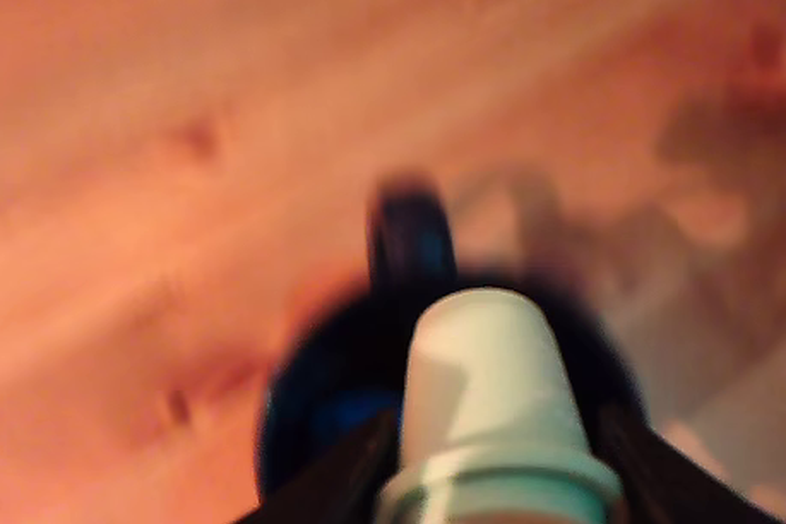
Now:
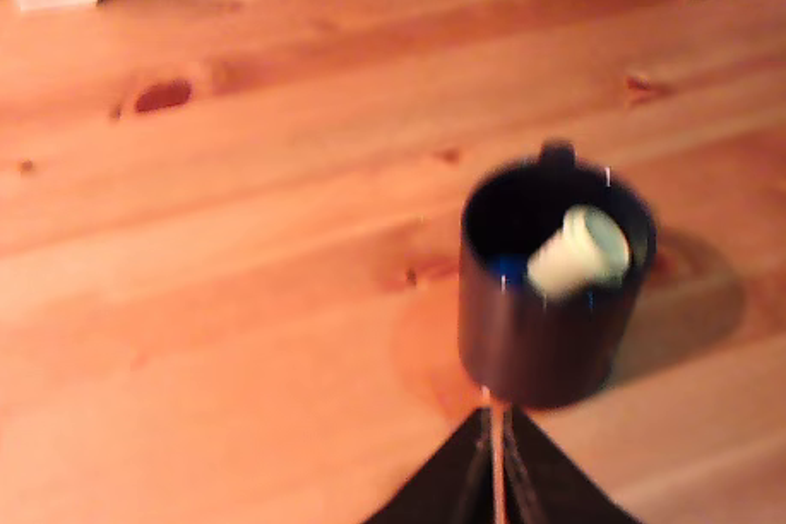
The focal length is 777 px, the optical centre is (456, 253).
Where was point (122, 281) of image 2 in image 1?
out of view
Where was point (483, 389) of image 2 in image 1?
out of view
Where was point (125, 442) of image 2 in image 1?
out of view
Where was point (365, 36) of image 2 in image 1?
out of view
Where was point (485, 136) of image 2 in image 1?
[254, 87]
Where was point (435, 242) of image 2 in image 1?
[207, 330]
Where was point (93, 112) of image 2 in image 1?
out of view
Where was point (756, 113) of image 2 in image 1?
out of view
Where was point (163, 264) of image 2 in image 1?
out of view
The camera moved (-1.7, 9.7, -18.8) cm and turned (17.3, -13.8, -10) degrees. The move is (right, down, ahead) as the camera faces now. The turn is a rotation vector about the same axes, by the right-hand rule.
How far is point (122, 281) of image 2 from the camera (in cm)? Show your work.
Match in image 1: out of view, so can't triangulate
Depth by eye ≈ 41.6 cm
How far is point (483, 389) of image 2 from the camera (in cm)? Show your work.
Match in image 1: out of view, so can't triangulate
Depth by eye ≈ 38.0 cm
